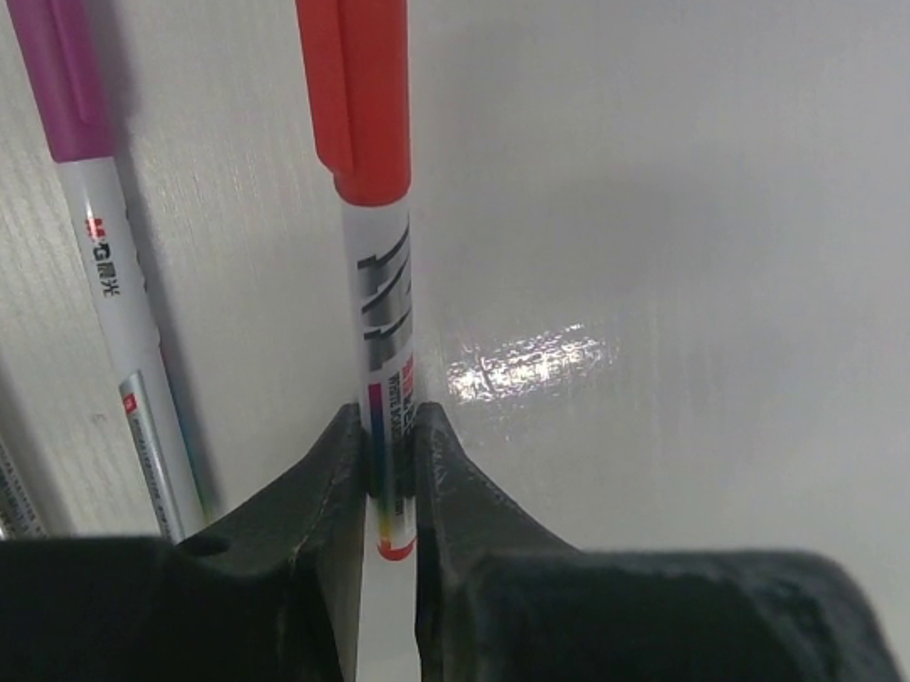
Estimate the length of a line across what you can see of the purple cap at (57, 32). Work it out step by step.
Real size ≈ 1.1 cm
Edge pixels: (20, 44), (86, 24)
Size in the image = √((86 - 20)² + (44 - 24)²) = 69 px
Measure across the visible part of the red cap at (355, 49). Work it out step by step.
Real size ≈ 1.2 cm
Edge pixels: (304, 51), (407, 49)
Size in the image = √((407 - 304)² + (51 - 49)²) = 103 px
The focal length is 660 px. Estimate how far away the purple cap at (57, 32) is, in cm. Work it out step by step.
Depth = focal length × real size / size in the image = 660 × 1.1 / 69 = 10.5 cm
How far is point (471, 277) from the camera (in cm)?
14.6
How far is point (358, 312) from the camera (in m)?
0.10
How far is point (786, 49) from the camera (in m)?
0.14
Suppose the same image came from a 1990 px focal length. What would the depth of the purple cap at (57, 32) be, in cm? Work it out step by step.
Depth = focal length × real size / size in the image = 1990 × 1.1 / 69 = 31.7 cm
